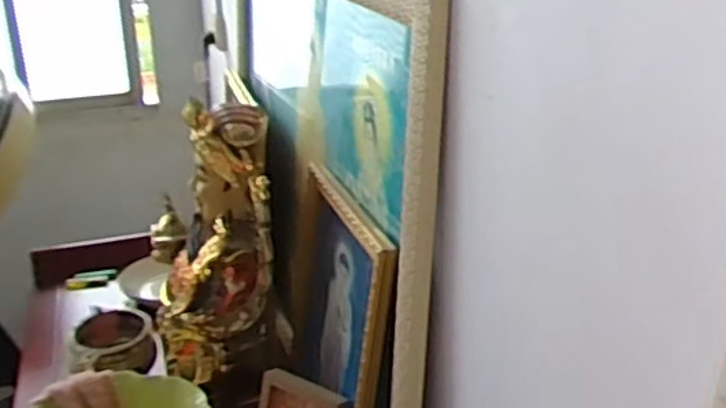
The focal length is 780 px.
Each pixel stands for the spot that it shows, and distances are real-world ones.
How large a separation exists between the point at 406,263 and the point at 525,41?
0.978 ft

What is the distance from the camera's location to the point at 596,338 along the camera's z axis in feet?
1.93

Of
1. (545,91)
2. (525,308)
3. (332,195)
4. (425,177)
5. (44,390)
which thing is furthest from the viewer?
(44,390)

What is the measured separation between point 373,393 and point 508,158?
1.165 ft

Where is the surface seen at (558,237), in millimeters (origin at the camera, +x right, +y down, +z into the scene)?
(149, 26, 593)

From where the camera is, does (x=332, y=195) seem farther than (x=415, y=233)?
Yes

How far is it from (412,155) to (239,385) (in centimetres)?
52.0

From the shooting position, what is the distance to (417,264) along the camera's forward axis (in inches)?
29.75

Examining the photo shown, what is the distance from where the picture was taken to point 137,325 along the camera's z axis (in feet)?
4.12

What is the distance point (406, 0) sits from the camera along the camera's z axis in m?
0.70

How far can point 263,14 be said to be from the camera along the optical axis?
144.0cm

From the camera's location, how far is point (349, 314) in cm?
97.6

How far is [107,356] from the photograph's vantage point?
1159 millimetres

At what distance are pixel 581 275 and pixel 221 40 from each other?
167.2cm

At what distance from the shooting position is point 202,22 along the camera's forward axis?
2294 millimetres

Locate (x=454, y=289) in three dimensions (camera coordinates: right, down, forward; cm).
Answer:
(8.7, 8.2, 74.4)

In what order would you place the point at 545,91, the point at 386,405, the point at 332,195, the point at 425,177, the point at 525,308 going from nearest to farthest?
the point at 545,91 → the point at 525,308 → the point at 425,177 → the point at 386,405 → the point at 332,195

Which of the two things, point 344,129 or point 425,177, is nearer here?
point 425,177

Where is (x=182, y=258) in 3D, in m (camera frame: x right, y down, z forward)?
(-0.266, 0.080, 1.147)

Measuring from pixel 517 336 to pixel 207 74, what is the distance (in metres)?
1.66

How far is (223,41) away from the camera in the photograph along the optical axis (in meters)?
2.09

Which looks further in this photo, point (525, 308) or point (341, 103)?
point (341, 103)

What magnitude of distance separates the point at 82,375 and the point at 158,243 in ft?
0.74
